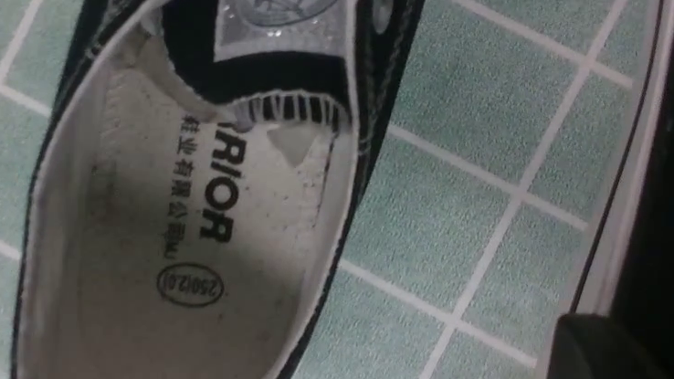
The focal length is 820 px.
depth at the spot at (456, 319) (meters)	0.230
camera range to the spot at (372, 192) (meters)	0.228
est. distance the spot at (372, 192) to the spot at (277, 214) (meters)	0.032
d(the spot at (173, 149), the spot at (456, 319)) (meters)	0.090
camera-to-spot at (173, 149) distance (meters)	0.206
